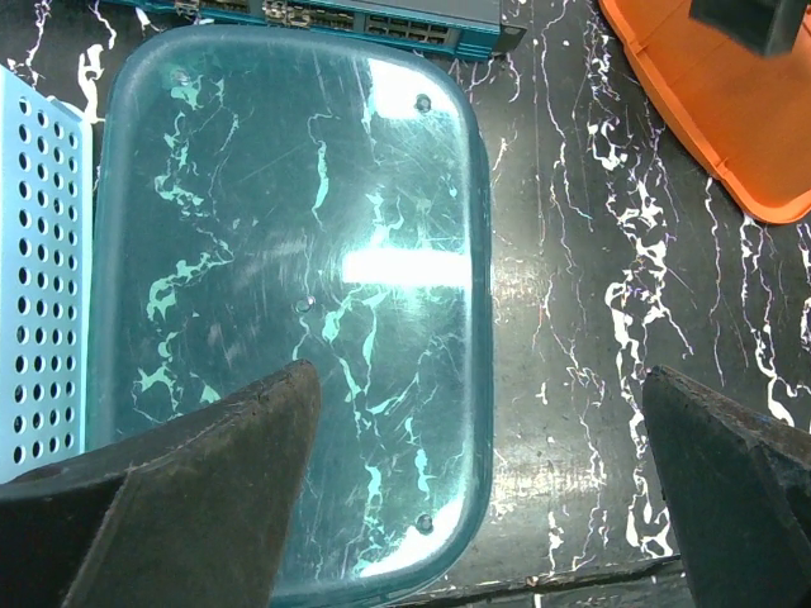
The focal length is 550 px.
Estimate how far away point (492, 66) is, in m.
0.42
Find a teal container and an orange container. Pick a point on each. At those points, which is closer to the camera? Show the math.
Teal container: pixel (294, 199), depth ≈ 32.3 cm
Orange container: pixel (779, 120), depth ≈ 41.4 cm
Compare the depths: 32.3 < 41.4
Answer: teal container
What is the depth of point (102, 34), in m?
0.35
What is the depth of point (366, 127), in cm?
31.6
